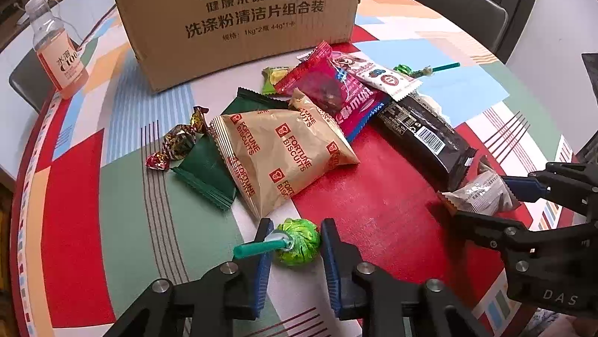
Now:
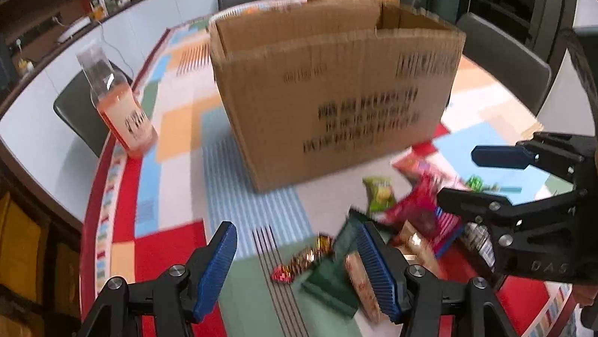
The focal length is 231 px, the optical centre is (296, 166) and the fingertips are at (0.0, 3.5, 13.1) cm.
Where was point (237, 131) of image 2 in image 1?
[126, 28]
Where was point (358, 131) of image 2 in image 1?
[246, 15]
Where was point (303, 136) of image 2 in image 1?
[185, 21]
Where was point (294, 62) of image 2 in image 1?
out of view
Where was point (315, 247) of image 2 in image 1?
[188, 124]
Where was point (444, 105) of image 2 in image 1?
out of view
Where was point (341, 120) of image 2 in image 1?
[223, 2]
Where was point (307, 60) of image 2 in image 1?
out of view
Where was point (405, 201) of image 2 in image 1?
[297, 71]
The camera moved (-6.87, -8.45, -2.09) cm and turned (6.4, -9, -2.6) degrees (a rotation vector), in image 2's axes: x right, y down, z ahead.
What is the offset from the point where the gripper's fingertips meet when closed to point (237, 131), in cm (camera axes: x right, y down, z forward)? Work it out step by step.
In image 1: (126, 28)
Lens distortion: too large to triangulate
Depth ~ 17.0 cm
Right of the camera ~ -4.5 cm
Down from the camera ~ -2.7 cm
Offset = (right, down, depth) - fingertips = (-4.5, -2.7, 17.0) - (0.0, 3.5, 13.1) = (-4.5, -6.2, 3.9) cm
Between the fingers? no
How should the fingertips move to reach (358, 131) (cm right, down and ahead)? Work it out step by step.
In image 1: (246, 15)
Lens distortion: too large to triangulate
Depth ~ 20.9 cm
Right of the camera ~ 5.8 cm
Down from the camera ~ -3.3 cm
Offset = (right, down, depth) - fingertips = (5.8, -3.3, 20.9) - (0.0, 3.5, 13.1) = (5.8, -6.8, 7.8) cm
Between the fingers? no
